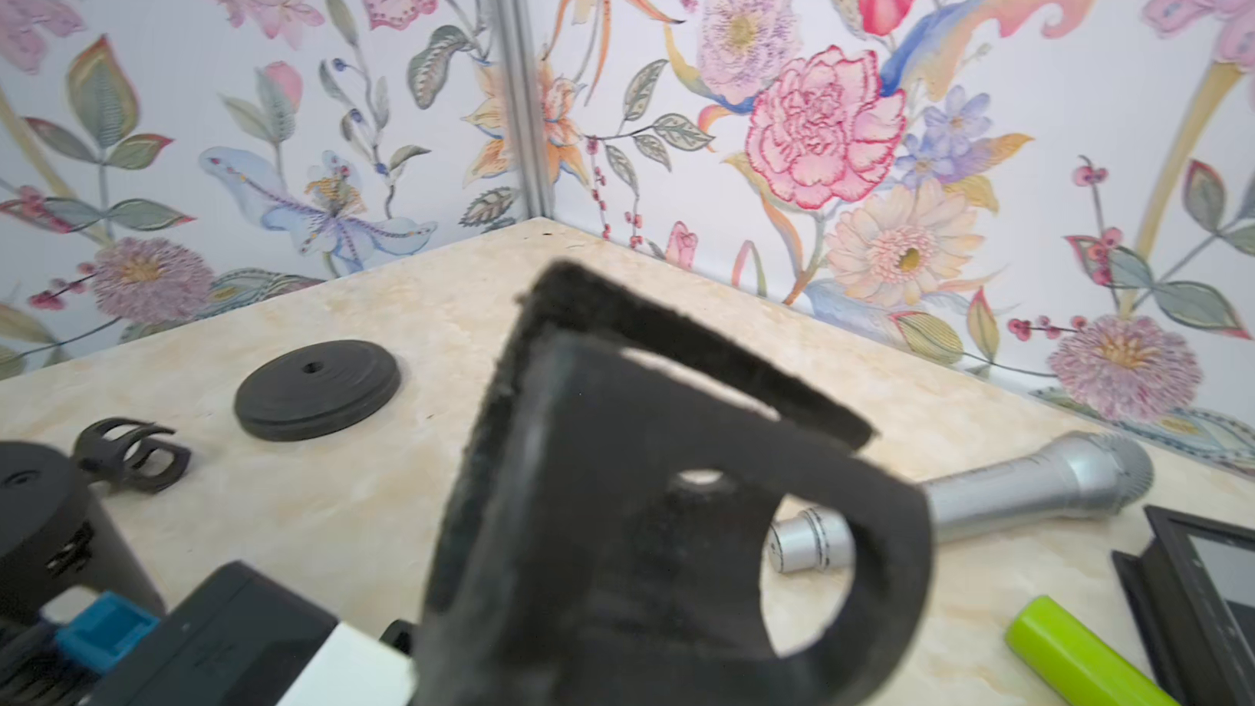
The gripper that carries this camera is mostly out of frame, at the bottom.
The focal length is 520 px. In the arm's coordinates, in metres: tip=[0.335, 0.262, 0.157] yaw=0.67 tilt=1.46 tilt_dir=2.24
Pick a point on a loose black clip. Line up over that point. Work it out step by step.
Loose black clip: at (132, 457)
Where the gripper would land: (681, 689)
Gap right in the image: about -0.361 m
Gap up in the image: about 0.207 m
Image right, in the arm's axes = (cos(yaw), sin(yaw)) = (cos(0.67), sin(0.67)) = (0.784, 0.621)
Image up, in the arm's axes = (-sin(yaw), cos(yaw)) = (-0.621, 0.784)
Move = gap right * image right + gap up * image up = -0.361 * (0.784, 0.621) + 0.207 * (-0.621, 0.784) = (-0.412, -0.062) m
Goal = tip + move = (0.335, 0.262) + (-0.412, -0.062) = (-0.077, 0.200) m
Length of the move = sqrt((-0.412)^2 + (-0.062)^2) = 0.417 m
Lined up before moving (within 0.02 m)? 0.417 >= 0.02, so no
